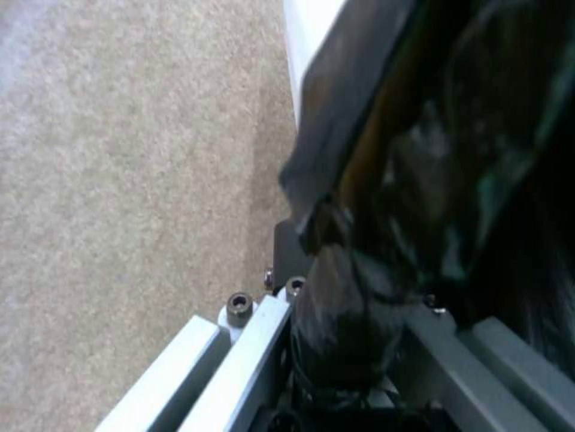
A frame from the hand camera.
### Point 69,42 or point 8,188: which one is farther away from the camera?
point 69,42

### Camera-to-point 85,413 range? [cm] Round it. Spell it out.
nineteen centimetres

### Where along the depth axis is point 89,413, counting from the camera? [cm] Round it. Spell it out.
nineteen centimetres

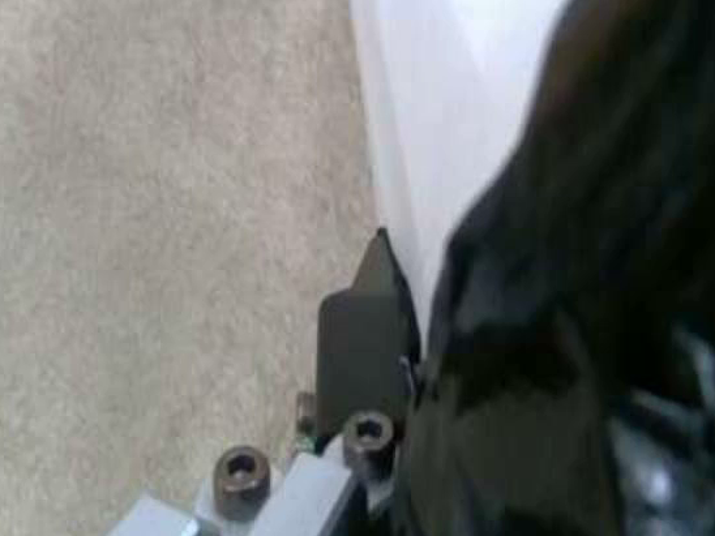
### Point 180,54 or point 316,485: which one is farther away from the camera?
point 180,54

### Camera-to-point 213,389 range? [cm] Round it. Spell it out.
thirty-seven centimetres

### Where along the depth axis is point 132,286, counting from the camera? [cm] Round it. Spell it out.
thirty-five centimetres

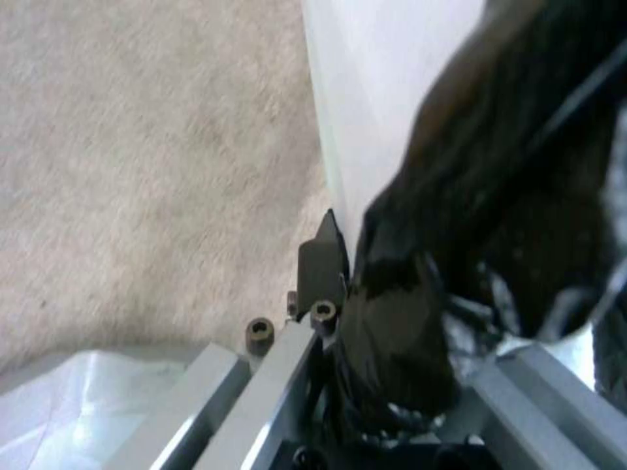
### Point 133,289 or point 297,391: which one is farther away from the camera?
point 133,289

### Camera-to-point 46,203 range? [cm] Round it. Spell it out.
twenty-nine centimetres

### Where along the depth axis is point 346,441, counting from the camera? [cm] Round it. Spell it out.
eight centimetres

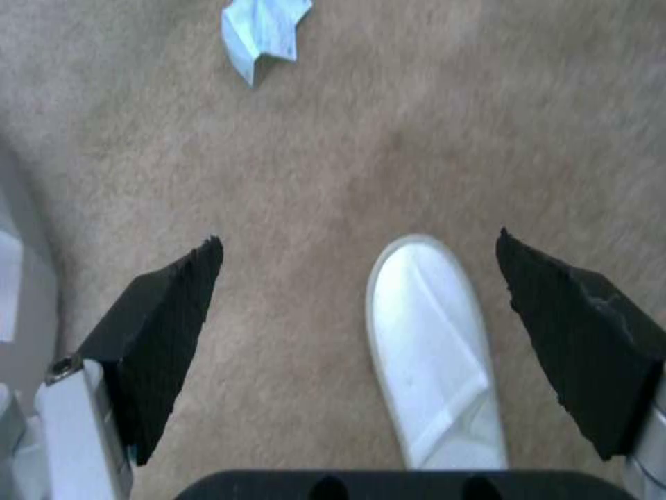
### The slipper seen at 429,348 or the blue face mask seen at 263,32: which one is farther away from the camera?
the blue face mask

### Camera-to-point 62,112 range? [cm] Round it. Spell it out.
forty-six centimetres

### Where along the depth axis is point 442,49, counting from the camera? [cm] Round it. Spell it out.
forty-one centimetres

